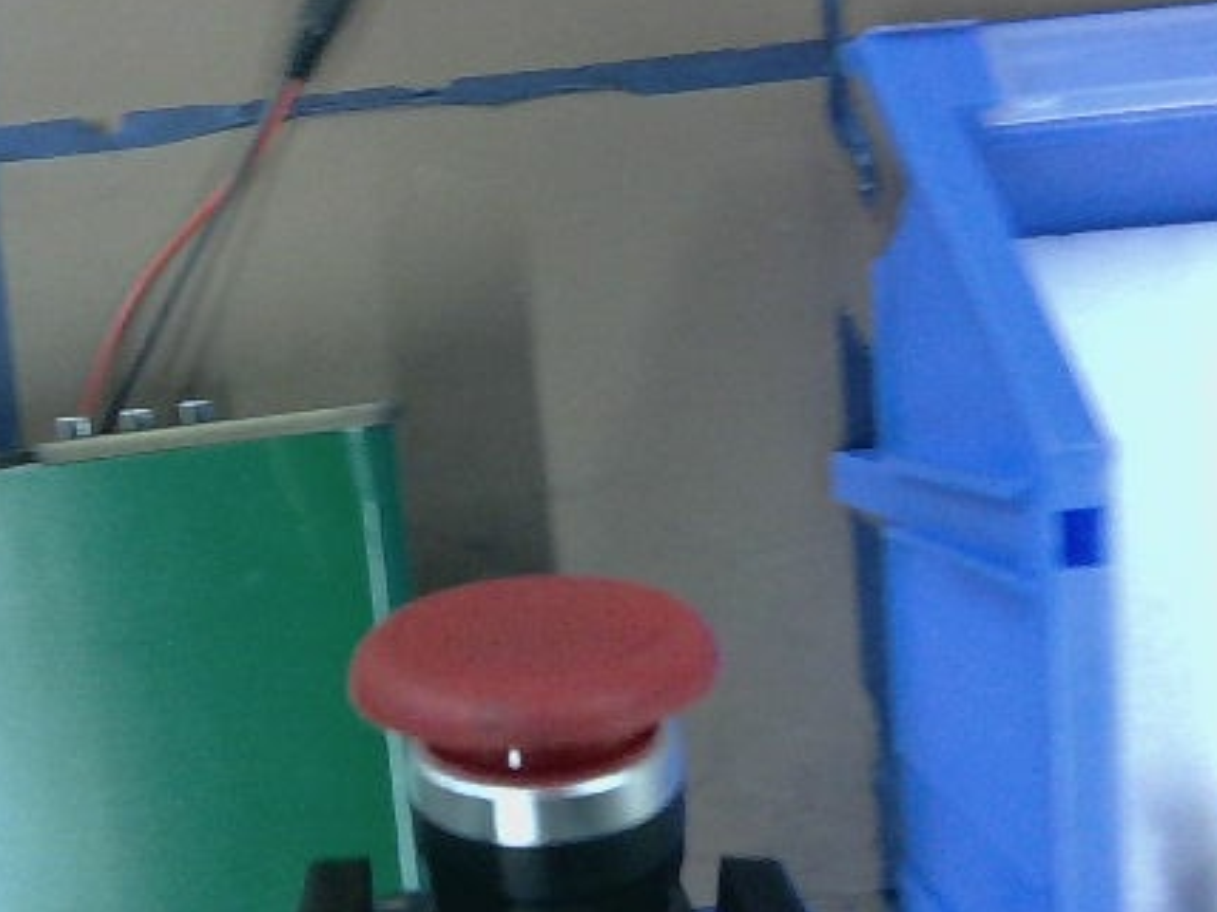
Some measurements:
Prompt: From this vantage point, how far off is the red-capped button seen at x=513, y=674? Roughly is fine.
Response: It's roughly 14 centimeters from the lens.

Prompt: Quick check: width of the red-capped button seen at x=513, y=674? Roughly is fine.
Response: Maybe 4 centimeters.

